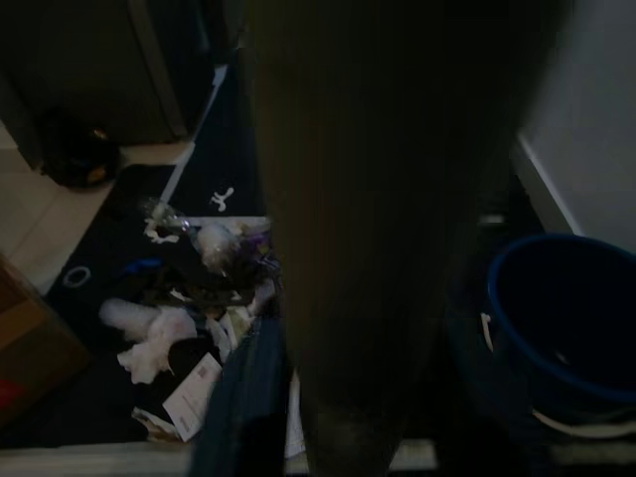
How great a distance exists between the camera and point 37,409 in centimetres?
86.3

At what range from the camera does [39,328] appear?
30.85 inches

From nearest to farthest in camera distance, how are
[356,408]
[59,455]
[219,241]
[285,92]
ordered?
[285,92] → [356,408] → [59,455] → [219,241]

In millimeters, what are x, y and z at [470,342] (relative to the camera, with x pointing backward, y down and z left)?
(-78, 20, -29)

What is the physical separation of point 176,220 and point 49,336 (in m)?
0.48

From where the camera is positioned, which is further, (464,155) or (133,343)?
(133,343)

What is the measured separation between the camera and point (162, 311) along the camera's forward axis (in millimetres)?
918

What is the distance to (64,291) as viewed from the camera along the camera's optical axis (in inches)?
42.18

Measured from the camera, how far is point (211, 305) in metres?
0.95

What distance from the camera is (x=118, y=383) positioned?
892mm

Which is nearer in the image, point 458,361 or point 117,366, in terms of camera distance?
point 458,361

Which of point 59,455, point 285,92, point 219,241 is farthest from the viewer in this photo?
point 219,241

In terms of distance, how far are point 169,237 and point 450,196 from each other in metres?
1.22

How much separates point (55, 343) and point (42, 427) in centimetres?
17.6

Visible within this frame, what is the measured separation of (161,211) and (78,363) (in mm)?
477

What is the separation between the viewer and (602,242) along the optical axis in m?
0.72

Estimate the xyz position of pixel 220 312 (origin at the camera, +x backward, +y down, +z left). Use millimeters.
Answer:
(-948, 178, 222)

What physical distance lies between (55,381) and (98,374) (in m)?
0.08

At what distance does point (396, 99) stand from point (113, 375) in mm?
1028

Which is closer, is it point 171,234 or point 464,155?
point 464,155

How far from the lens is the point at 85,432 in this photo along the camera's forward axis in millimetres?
826

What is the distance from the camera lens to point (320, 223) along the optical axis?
0.168 feet

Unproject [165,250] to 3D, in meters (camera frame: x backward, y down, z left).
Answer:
(-1.149, 0.043, 0.422)
